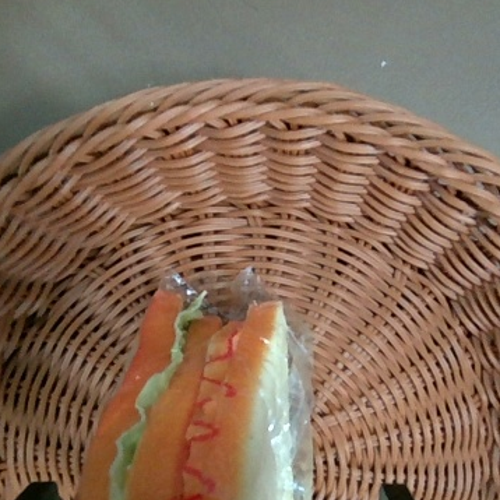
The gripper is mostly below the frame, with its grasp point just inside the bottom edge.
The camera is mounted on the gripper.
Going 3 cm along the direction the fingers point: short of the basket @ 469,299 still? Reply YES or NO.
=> YES
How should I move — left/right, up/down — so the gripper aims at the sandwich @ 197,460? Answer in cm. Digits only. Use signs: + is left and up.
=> (0.4, 2.2)
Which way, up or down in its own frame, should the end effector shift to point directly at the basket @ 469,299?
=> up
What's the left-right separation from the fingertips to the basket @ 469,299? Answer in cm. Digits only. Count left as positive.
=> -9.7
